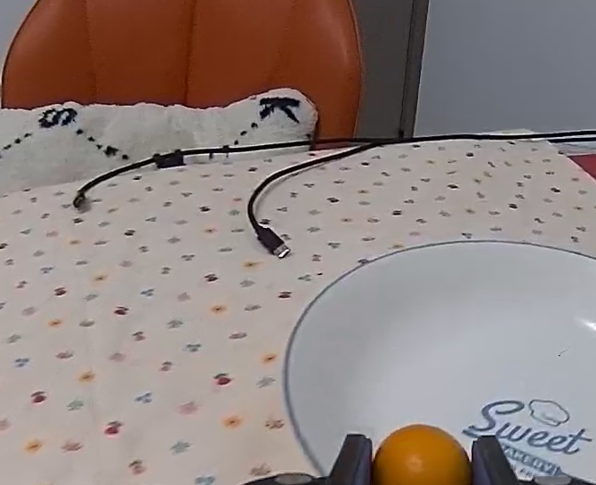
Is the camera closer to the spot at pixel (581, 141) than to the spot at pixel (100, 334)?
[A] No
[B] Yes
[A]
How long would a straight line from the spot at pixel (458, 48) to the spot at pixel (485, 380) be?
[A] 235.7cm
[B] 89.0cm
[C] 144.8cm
[C]
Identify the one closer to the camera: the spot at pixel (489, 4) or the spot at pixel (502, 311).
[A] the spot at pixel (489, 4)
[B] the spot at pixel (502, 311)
[B]
